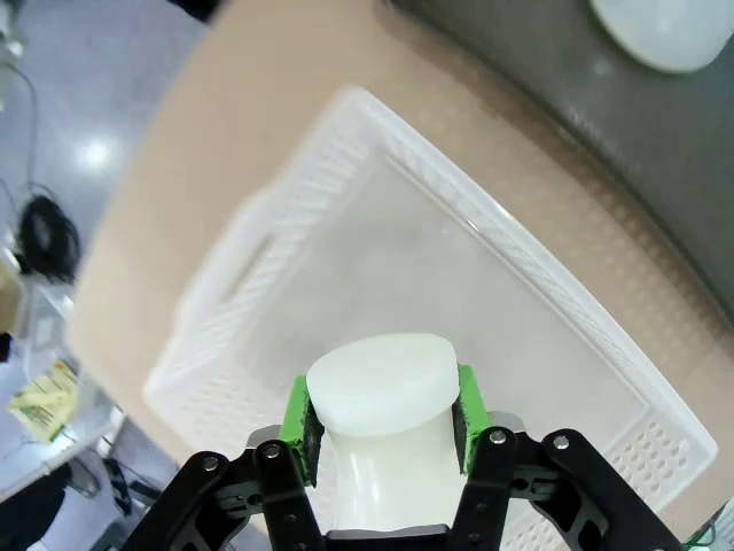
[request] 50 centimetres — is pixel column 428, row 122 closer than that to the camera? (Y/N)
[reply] Y
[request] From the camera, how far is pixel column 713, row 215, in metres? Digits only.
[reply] 0.203
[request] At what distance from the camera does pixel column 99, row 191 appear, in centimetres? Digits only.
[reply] 127.9
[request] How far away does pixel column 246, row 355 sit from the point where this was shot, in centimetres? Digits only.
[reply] 28.5
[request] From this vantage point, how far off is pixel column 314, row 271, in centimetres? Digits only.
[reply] 26.2
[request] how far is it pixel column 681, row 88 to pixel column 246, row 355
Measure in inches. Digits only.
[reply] 13.9
